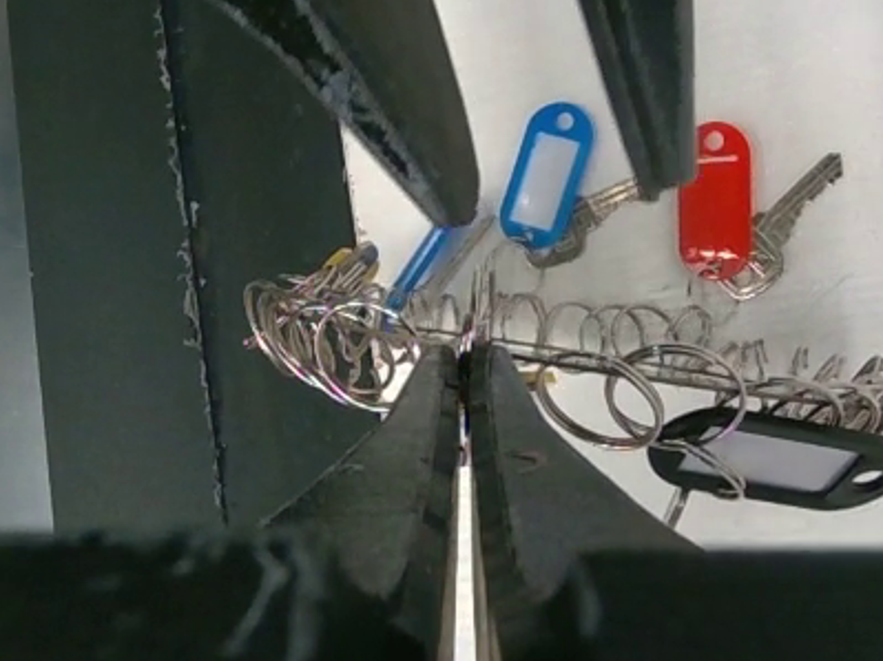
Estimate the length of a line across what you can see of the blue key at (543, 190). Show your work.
Real size ≈ 4.9 cm
Opposite edges: (527, 247), (569, 103)
Apparent size = √((569 − 527)² + (247 − 103)²) = 150 px
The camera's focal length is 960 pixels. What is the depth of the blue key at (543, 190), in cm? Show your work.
Depth = focal length × real size ÷ apparent size = 960 × 4.9 ÷ 150 = 31.4 cm
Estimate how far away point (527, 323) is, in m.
0.299
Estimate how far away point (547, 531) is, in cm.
7.7
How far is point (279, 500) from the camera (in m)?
0.317
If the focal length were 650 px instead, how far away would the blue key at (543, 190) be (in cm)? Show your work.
Depth = focal length × real size ÷ apparent size = 650 × 4.9 ÷ 150 = 21.2 cm
